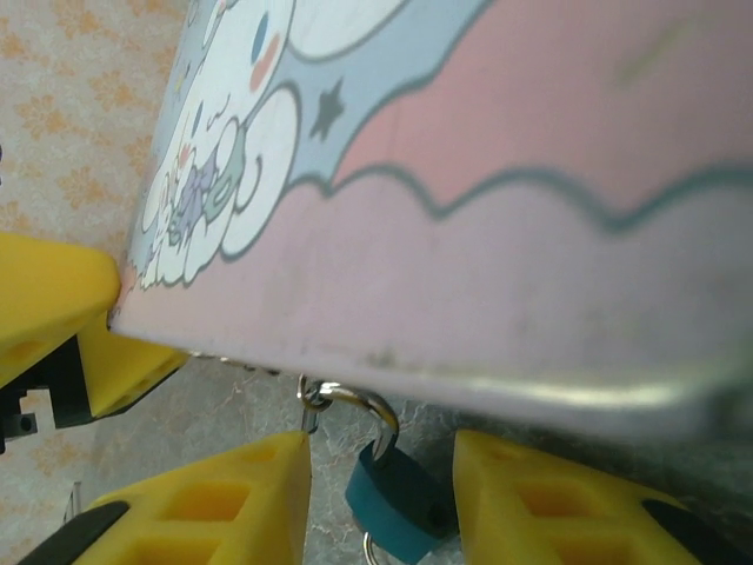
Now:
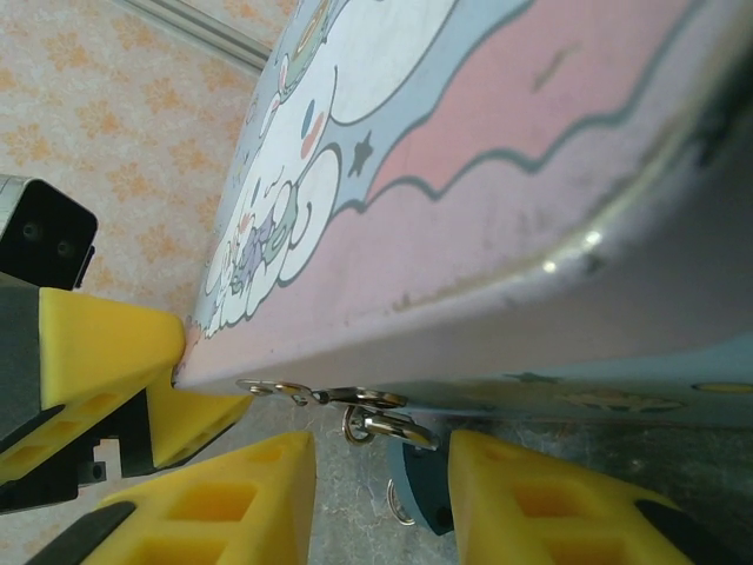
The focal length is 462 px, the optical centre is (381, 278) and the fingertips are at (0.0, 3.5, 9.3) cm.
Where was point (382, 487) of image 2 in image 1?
[338, 427]
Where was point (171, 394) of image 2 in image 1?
[106, 339]
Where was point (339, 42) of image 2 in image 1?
out of view
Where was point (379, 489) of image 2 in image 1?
[335, 428]
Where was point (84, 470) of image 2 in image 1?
[10, 423]
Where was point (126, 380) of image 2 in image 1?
[54, 326]
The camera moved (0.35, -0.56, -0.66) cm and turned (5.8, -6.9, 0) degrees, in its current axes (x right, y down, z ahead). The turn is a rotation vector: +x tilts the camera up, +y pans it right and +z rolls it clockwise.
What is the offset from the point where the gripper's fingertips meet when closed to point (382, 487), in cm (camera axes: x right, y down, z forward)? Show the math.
In image 1: (338, 427)
Lens distortion: small
Corrected for the turn = (338, 427) rotated by (-5.8, 6.9, 0) degrees = (393, 480)
Parallax in x = 393 - 382 = 11 px
Pixels from centre = 393 - 381 = 12 px
Depth = (focal length × move right - pixels from centre × move ahead) / parallax = (462 × 0.35 - 12 × (-0.66)) / 11 = (161.7 - (-7.92)) / 11 = 169.62 / 11 = 15.4 cm
Right of the camera = (x - centre x) × depth / focal length = (382 - 381) × 15.4 / 462 = 0.0 cm
Down from the camera = (y - centre y) × depth / focal length = (487 - 278) × 15.4 / 462 = 7.0 cm
Offset = (right, down, depth) - fingertips = (0.0, 7.0, 15.4) - (0.0, 3.5, 9.3) = (0.0, 3.5, 6.1) cm
Between the fingers? no
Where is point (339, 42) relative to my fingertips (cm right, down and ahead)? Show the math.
In image 1: out of view, so can't triangulate
Depth ≈ 9.0 cm
Right of the camera = (x - centre x) × depth / focal length = (339 - 381) × 9.0 / 462 = -0.8 cm
Down from the camera = (y - centre y) × depth / focal length = (42 - 278) × 9.0 / 462 = -4.6 cm
Offset = (right, down, depth) - fingertips = (-0.8, -4.6, 9.0) - (0.0, 3.5, 9.3) = (-0.8, -8.1, -0.3) cm
Between the fingers? no
